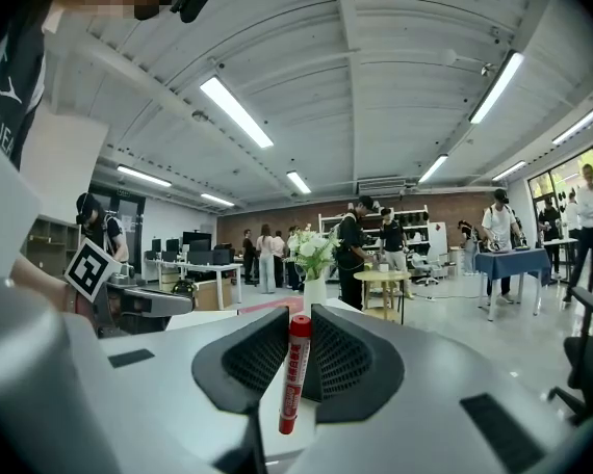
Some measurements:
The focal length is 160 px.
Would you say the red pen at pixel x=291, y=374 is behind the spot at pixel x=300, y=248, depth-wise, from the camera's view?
No
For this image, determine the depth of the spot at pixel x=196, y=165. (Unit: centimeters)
293.2 cm or so.
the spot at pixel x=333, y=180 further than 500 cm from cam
No
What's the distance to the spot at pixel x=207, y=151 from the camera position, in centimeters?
I'd say 251.0 cm.
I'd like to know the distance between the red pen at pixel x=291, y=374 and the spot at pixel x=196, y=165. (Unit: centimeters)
I'd say 395.8 cm.
